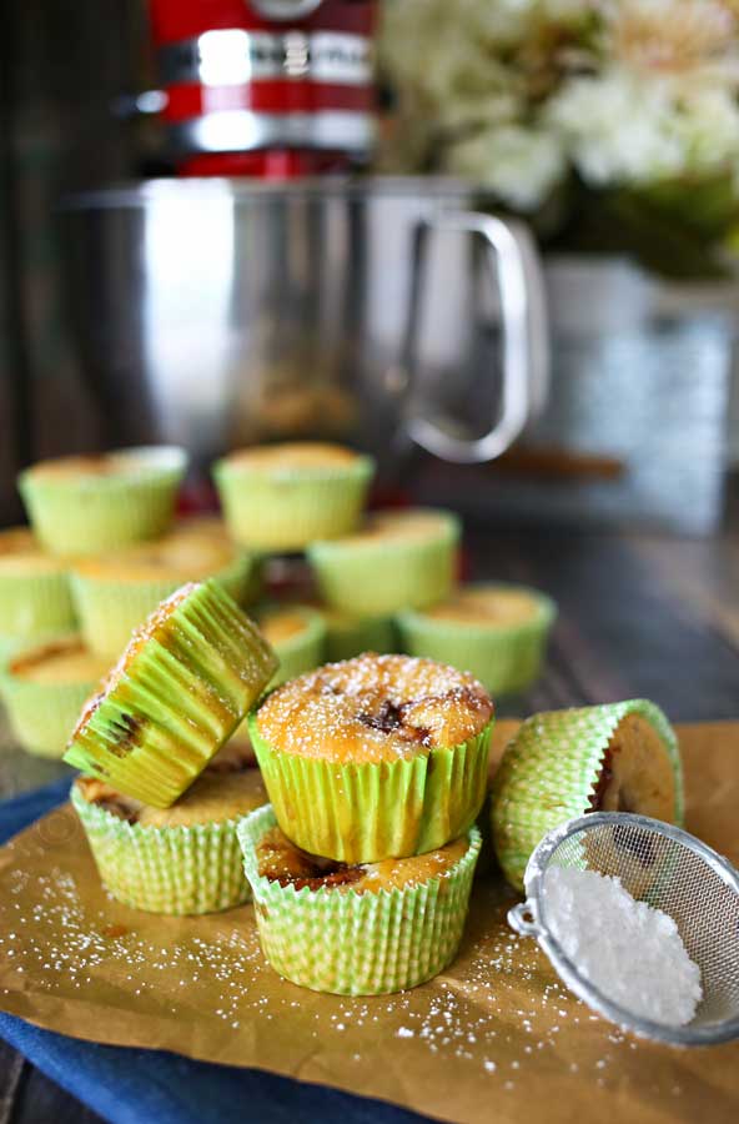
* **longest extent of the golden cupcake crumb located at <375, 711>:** 7.4 centimeters
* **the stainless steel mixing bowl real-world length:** 23.5 centimeters
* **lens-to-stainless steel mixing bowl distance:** 93.4 centimeters
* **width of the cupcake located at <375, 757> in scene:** 7.0 centimeters
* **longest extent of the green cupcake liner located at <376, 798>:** 6.5 centimeters
